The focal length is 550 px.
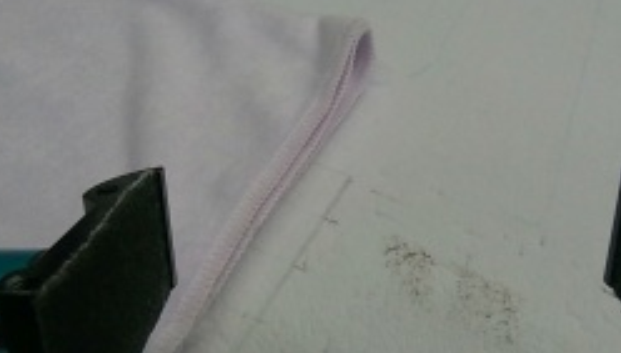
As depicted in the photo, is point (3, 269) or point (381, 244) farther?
point (381, 244)

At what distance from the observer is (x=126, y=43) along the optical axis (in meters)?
0.28

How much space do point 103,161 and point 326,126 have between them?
0.09m

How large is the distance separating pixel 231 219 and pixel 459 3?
0.659 feet

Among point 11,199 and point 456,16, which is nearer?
point 11,199

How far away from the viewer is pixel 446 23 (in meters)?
0.30

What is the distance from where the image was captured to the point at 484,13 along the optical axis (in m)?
0.31

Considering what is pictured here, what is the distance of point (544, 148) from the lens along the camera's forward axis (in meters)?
0.23

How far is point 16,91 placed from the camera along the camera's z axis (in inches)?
10.01

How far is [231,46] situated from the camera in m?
0.28

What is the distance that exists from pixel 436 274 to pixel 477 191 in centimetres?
4.5

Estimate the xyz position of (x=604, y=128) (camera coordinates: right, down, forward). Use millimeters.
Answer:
(134, -22, 241)

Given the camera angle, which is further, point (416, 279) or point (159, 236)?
point (416, 279)

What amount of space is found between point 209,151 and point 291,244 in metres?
0.06

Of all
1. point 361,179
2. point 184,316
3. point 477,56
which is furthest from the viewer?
point 477,56

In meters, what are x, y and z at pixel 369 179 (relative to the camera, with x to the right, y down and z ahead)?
(0.024, 0.001, 0.220)

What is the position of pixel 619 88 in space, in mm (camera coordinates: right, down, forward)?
(153, -43, 261)

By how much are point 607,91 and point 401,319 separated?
0.17m

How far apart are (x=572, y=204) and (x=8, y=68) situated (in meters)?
0.26

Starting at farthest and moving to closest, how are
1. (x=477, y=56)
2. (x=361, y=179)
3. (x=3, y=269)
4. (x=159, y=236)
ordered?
(x=477, y=56) > (x=361, y=179) > (x=159, y=236) > (x=3, y=269)

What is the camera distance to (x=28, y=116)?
0.24 m

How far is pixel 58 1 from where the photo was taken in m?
0.32

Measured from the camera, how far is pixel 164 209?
100mm
